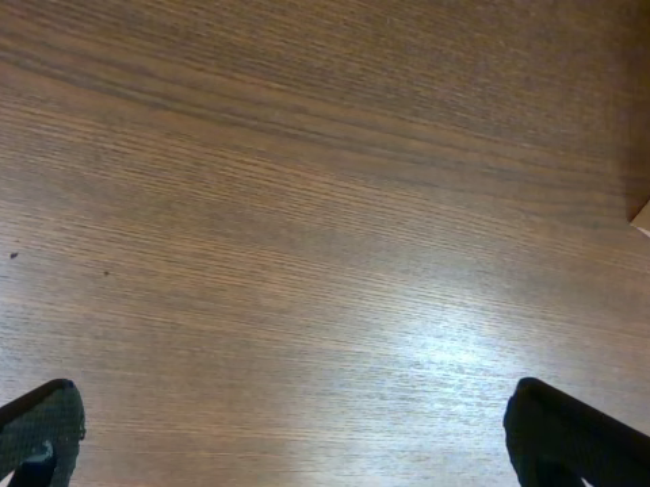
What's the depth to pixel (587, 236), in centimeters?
26.1 centimeters.

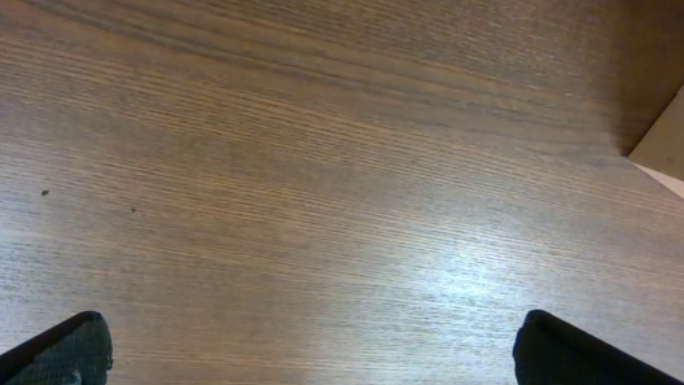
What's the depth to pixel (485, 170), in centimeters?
24.5 centimeters.

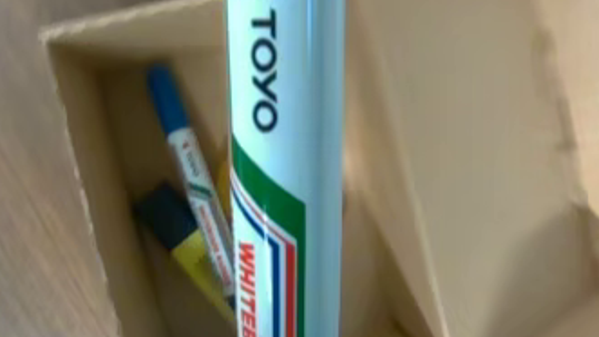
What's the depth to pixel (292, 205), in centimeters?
7.5 centimeters.

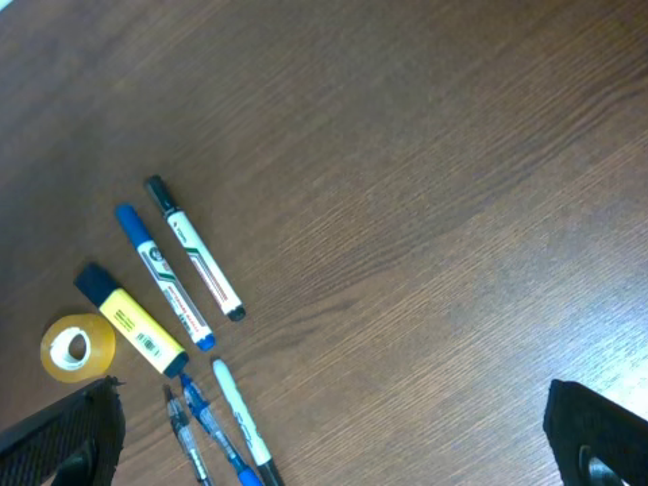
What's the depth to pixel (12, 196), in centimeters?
40.7 centimeters.

